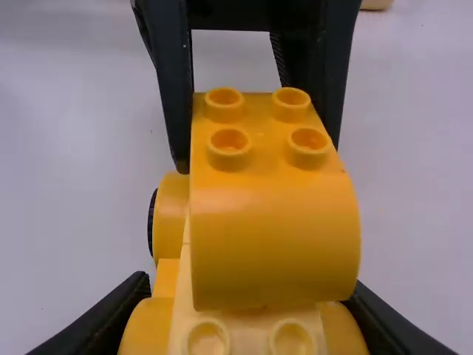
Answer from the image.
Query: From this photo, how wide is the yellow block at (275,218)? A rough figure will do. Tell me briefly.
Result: It measures about 3 cm.
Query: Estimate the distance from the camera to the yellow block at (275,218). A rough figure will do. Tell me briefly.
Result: Looks like 5 cm.
